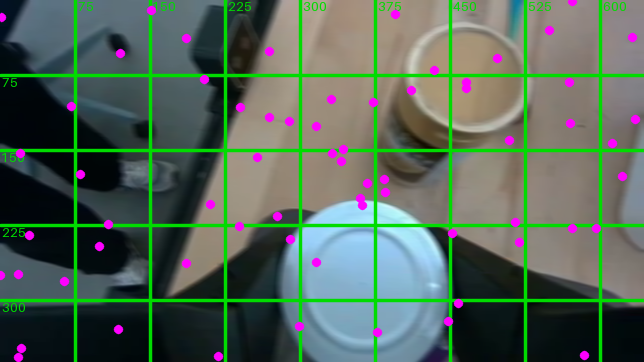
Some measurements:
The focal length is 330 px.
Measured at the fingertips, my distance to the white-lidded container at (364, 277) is 2.6 cm.
